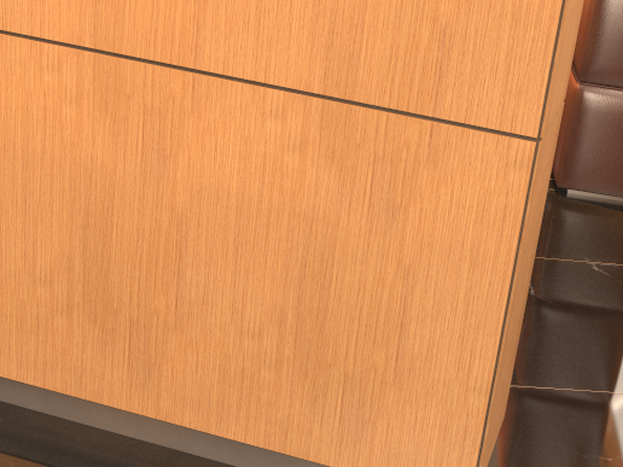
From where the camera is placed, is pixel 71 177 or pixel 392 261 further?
pixel 71 177

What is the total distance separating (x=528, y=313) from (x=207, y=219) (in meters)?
1.56

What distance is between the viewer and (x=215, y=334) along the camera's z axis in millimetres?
2403

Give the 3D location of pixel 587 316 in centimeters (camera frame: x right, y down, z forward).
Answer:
(93, 28, 355)

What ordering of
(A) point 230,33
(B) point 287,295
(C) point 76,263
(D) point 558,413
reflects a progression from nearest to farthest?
(A) point 230,33
(B) point 287,295
(C) point 76,263
(D) point 558,413

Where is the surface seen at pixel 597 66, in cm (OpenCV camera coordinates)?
(123, -72, 450)

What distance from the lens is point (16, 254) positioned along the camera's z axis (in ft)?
8.24

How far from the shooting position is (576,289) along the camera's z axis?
12.3 feet

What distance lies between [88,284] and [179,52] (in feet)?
1.94

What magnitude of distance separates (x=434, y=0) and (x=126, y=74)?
68 centimetres

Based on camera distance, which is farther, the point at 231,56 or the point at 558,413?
the point at 558,413

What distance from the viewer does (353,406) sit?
2.34 m

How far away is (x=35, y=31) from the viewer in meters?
2.31

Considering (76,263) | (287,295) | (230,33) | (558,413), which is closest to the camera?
(230,33)

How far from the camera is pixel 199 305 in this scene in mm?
2391

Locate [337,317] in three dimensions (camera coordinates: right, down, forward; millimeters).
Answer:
(56, 179, 2287)

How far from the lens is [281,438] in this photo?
7.98 feet

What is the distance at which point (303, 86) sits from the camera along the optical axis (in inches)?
84.5

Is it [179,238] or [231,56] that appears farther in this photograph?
[179,238]

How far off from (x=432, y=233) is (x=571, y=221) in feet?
7.97

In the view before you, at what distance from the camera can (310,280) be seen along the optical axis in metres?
2.28

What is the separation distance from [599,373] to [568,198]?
1.67m

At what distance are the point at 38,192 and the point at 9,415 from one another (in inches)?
23.3
